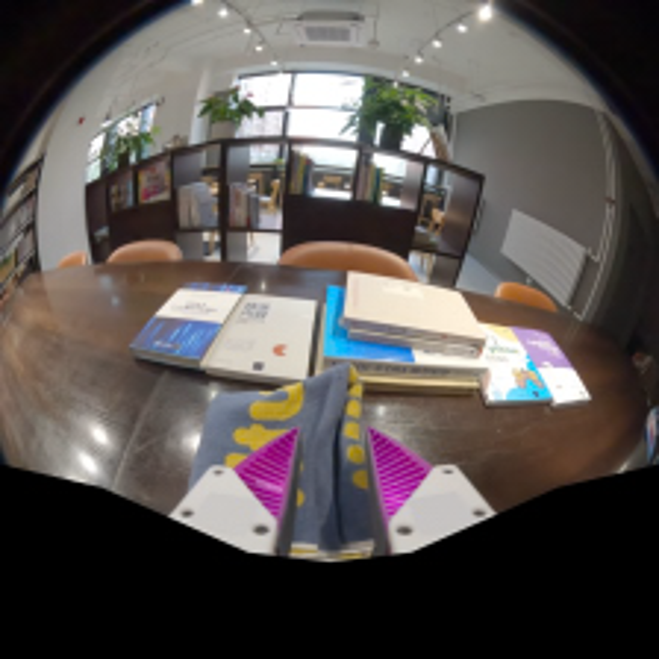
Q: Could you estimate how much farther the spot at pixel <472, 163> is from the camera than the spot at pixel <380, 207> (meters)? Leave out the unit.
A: 2.20
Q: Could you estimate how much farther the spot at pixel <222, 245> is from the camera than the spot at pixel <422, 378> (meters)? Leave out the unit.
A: 1.06
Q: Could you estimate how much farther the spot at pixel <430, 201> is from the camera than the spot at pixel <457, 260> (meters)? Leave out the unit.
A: 3.17
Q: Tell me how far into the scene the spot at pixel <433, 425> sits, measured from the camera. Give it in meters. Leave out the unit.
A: 0.32
